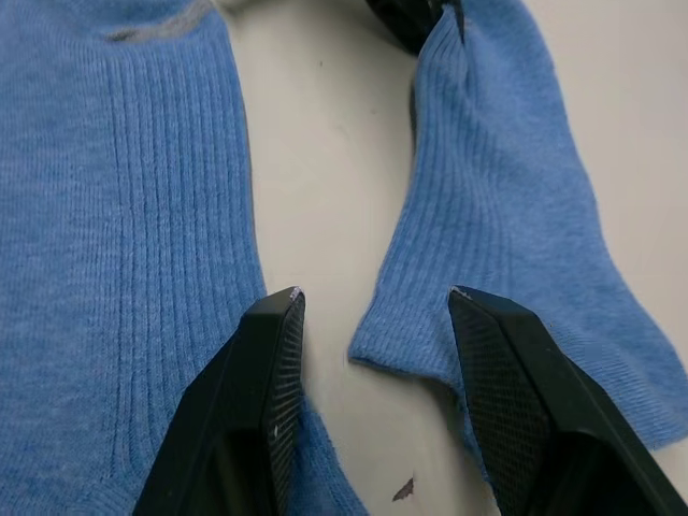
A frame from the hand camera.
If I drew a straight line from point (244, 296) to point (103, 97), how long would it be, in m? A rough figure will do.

0.07 metres

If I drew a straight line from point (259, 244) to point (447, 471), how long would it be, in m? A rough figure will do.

0.08 metres

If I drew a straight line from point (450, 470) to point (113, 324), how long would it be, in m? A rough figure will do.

0.09 metres

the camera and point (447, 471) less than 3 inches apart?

no

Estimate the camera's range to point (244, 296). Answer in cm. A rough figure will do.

10 centimetres

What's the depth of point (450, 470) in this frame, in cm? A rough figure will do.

11 centimetres

